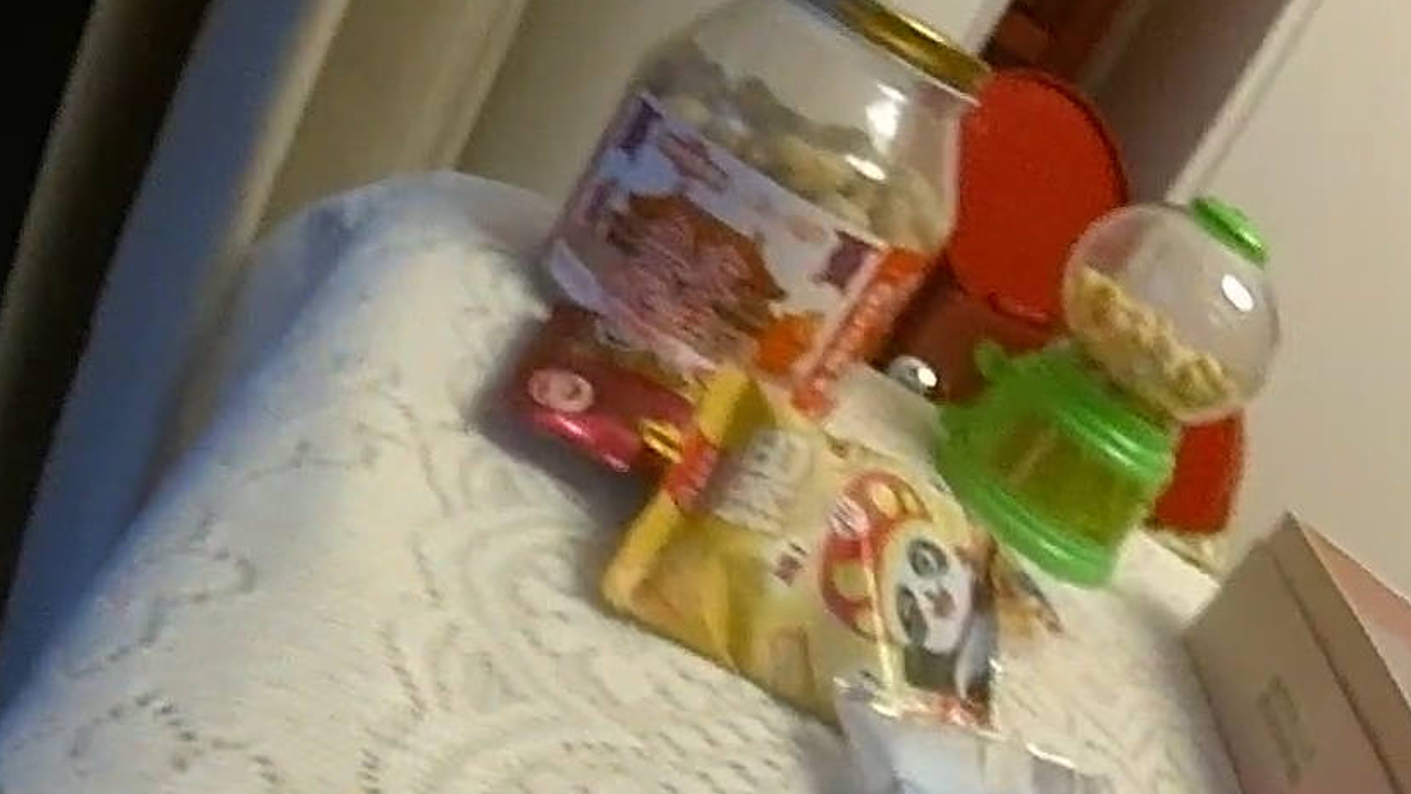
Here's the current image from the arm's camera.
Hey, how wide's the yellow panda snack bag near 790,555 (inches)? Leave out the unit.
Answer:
3.8
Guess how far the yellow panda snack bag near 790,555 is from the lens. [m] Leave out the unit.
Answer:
0.297
